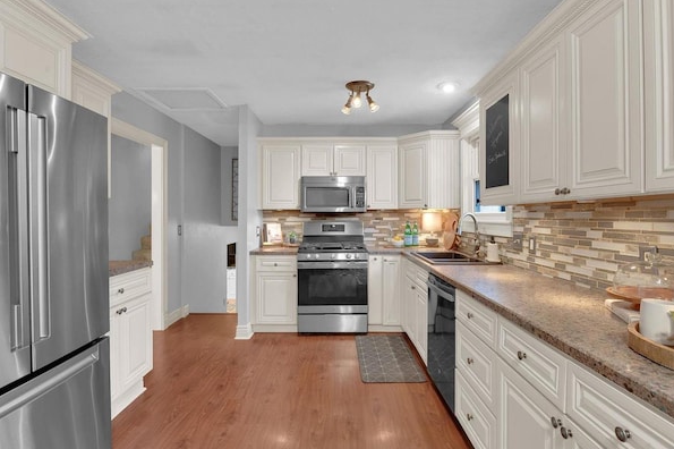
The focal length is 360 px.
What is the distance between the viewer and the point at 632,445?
867mm

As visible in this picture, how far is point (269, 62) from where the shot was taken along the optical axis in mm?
2695

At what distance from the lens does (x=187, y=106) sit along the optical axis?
3774 mm

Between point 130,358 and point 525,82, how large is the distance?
2974 mm

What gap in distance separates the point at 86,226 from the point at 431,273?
7.05 feet

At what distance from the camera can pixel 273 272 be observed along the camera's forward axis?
156 inches

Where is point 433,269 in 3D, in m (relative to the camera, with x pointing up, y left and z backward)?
(-0.32, -0.69, -2.58)

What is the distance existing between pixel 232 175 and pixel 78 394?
467 cm

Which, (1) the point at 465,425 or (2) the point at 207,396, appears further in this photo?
(2) the point at 207,396

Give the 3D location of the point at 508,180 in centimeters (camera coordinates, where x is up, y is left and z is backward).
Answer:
(26, -100, -212)

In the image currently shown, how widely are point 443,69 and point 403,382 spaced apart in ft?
8.08

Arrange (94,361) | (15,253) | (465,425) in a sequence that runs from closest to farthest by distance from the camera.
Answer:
1. (15,253)
2. (94,361)
3. (465,425)

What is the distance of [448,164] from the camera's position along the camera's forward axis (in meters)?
4.02

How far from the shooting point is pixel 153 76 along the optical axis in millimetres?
2946

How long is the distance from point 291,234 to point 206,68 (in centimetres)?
219

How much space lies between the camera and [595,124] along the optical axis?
1.38m

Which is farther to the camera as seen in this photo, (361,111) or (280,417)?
(361,111)

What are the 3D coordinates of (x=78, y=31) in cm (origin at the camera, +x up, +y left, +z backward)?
(103, 137, -189)

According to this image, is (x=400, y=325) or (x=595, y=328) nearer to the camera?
(x=595, y=328)

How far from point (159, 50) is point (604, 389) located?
117 inches

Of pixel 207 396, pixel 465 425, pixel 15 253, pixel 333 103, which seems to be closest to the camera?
pixel 15 253

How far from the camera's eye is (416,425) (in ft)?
7.43

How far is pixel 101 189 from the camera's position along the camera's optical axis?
5.59 ft
